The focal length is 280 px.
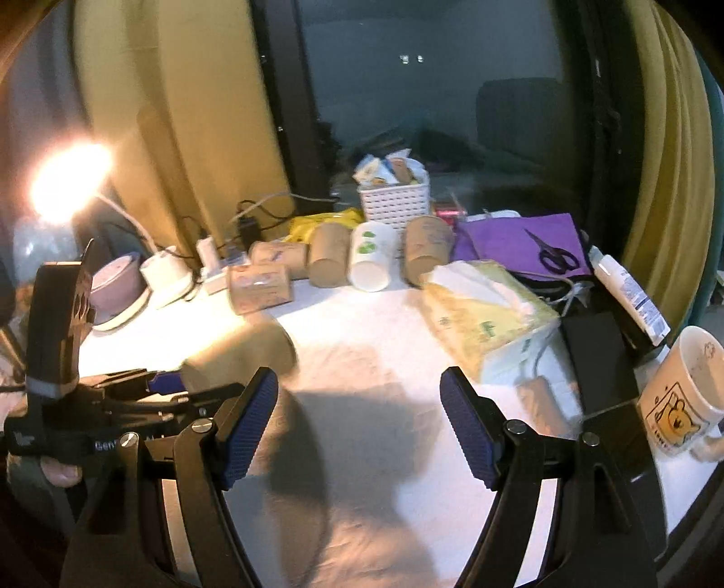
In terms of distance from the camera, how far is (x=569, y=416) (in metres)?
0.16

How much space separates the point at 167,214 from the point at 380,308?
1.433 feet

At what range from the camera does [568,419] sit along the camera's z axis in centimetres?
16.1

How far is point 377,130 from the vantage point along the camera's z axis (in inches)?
20.18

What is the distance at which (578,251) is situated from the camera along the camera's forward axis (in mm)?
294

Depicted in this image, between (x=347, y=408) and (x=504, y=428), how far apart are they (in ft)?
0.60

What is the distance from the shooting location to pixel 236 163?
1.406 feet

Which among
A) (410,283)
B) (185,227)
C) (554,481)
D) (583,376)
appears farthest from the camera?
(185,227)

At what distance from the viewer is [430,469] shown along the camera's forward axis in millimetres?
176

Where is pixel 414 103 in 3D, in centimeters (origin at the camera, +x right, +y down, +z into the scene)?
(11.9, -40.8, 48.1)

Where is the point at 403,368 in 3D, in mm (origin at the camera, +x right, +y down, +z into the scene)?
(44, 70, 262)

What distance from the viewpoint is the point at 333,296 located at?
0.38 m

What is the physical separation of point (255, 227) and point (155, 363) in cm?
27.9

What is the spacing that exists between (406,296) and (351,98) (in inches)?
16.92

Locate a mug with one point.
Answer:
(683, 398)

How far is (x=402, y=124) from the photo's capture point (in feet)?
1.67

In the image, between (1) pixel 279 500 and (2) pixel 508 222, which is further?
(2) pixel 508 222

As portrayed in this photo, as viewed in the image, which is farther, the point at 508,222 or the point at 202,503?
the point at 508,222
